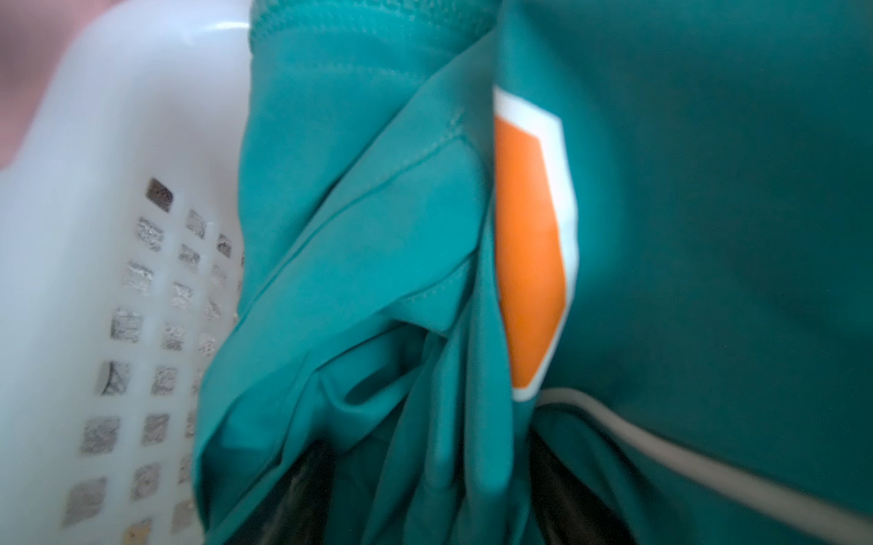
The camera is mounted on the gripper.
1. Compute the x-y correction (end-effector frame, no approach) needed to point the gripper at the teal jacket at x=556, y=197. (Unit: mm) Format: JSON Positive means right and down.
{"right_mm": 28, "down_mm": -73}
